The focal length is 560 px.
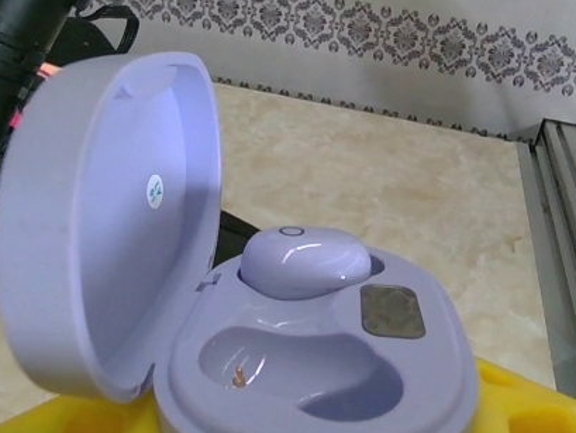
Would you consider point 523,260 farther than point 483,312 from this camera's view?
Yes

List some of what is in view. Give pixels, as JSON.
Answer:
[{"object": "open charging case", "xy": [295, 406]}]

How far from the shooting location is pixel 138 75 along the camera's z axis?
2.79 inches

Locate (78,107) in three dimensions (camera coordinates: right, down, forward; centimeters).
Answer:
(-2.1, -1.1, 5.5)

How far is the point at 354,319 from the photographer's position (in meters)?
0.075

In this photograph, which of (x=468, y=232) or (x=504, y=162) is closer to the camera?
(x=468, y=232)

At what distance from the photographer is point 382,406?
0.066m

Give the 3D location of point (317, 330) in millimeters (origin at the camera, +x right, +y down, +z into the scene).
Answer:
(4, 15, 75)

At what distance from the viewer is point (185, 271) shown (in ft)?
0.321

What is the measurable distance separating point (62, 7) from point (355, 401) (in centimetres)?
27.2

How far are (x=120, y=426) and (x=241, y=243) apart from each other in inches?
11.89

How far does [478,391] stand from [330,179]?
0.455m

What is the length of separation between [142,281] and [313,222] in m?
0.374

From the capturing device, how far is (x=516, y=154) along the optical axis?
0.592m

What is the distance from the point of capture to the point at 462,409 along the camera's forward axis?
0.062m

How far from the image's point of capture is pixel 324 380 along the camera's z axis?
0.072 metres

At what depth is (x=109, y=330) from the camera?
0.070m

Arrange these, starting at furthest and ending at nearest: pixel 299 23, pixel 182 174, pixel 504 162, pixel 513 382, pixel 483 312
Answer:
pixel 299 23, pixel 504 162, pixel 483 312, pixel 182 174, pixel 513 382
